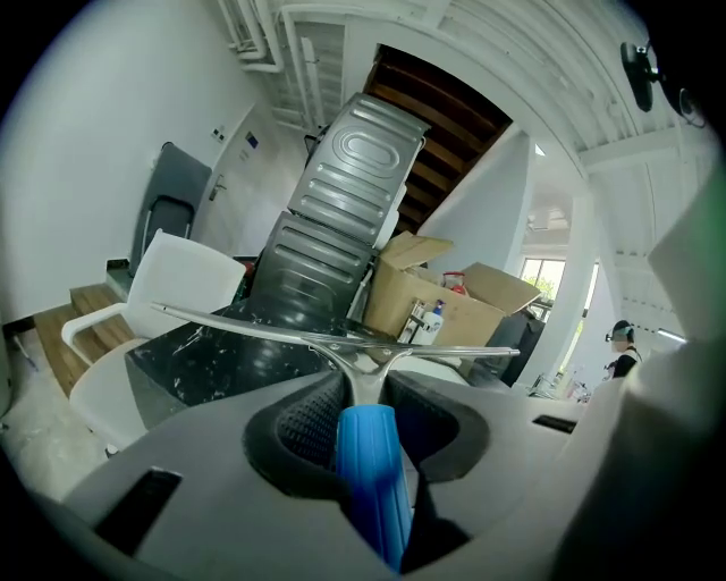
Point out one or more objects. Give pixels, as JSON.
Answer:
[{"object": "blue handle", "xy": [372, 465]}]

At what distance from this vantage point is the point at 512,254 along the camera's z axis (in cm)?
94.9

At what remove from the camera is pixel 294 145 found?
2.522 meters

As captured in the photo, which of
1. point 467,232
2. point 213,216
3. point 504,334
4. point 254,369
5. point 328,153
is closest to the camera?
point 254,369

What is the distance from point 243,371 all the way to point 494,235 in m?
1.617

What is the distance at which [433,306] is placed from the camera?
0.648 meters

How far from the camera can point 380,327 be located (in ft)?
2.375

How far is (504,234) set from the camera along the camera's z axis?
1030 mm

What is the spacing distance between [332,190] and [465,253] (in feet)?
4.161

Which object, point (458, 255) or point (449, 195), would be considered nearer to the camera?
point (458, 255)

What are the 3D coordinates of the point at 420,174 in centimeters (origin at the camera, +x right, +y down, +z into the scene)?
(66.2, -134.1, 172.3)

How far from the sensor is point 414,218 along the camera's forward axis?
2.337 m

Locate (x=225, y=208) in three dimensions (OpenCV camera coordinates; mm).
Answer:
(-1963, -1153, 1912)

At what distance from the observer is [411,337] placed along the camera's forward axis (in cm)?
63.1

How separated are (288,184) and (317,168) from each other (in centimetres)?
306.2

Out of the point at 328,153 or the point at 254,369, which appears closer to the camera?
the point at 254,369

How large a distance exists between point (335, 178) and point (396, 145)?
1.341ft

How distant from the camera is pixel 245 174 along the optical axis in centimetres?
194.6
